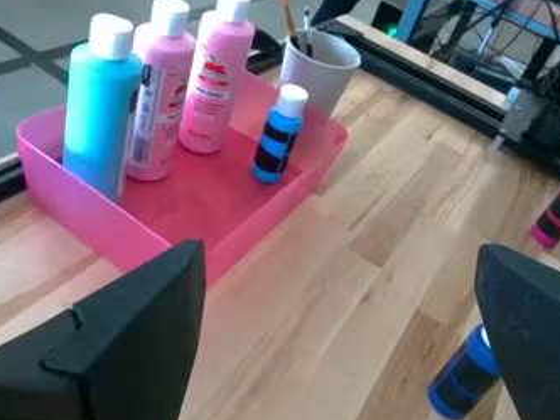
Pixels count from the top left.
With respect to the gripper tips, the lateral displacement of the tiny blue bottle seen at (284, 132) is 0.019m left.
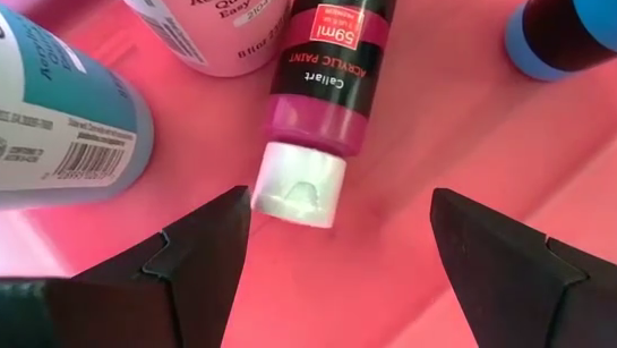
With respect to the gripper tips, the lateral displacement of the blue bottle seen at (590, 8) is 0.066m right.
